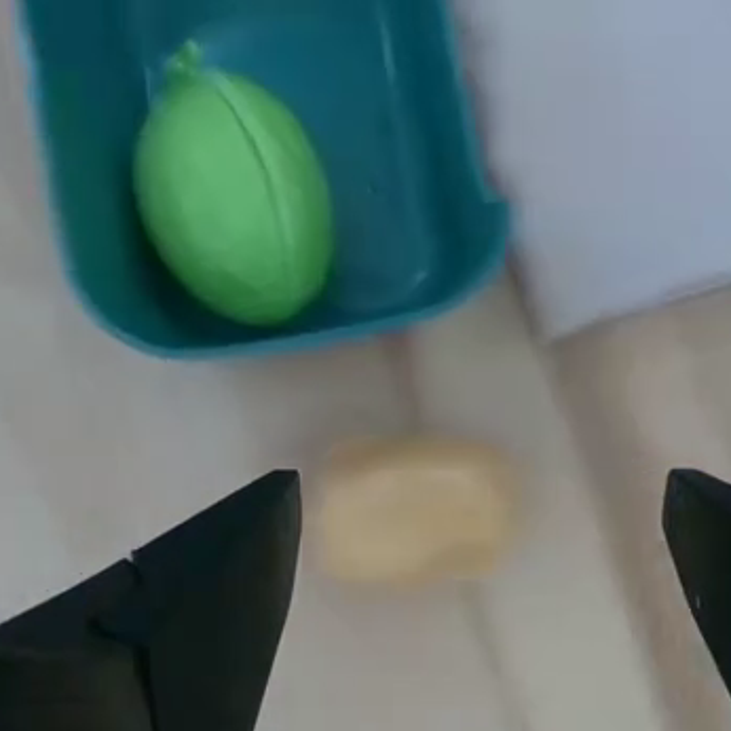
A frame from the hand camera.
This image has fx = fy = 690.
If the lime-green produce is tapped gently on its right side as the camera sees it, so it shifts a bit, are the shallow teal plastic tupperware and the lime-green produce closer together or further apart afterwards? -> Further apart
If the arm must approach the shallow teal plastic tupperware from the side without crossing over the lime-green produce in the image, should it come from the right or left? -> Right
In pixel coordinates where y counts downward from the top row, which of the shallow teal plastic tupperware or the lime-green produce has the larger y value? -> The lime-green produce
